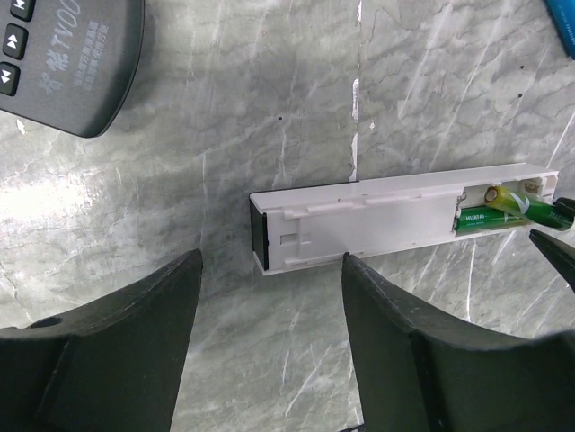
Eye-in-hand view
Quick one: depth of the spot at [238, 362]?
Roughly 18.1 centimeters.
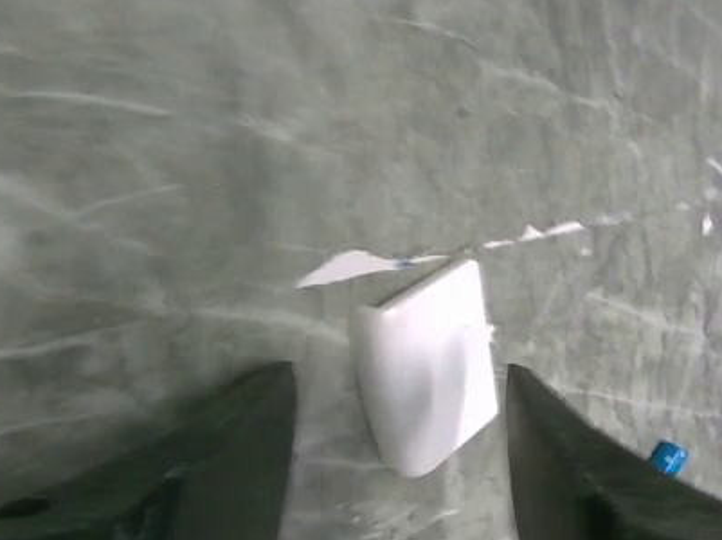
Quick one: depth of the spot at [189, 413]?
Roughly 14.4 centimeters.
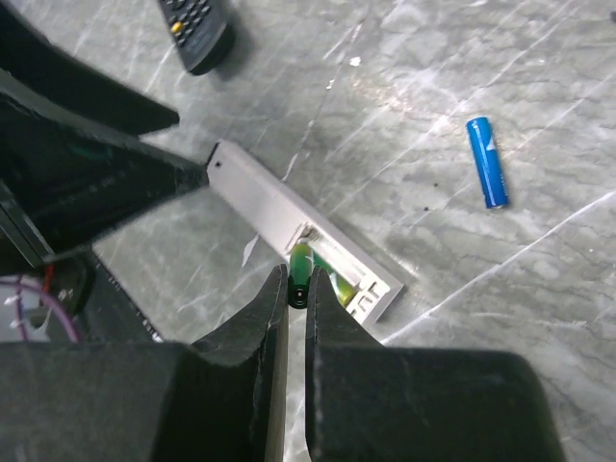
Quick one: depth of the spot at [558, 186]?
Roughly 16.7 centimeters.
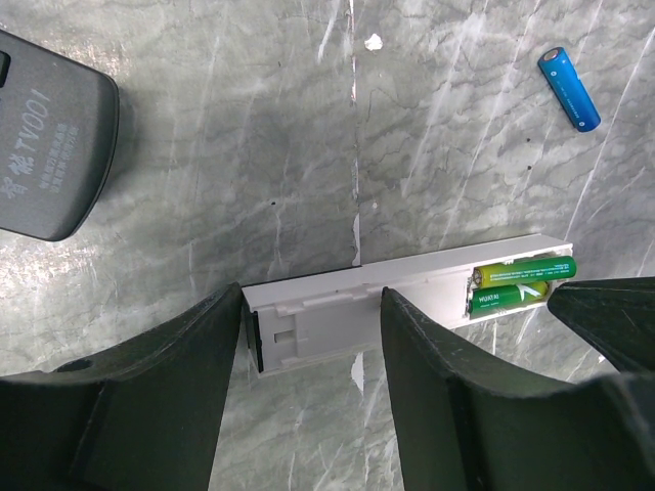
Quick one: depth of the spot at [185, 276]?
Roughly 14.7 centimeters.
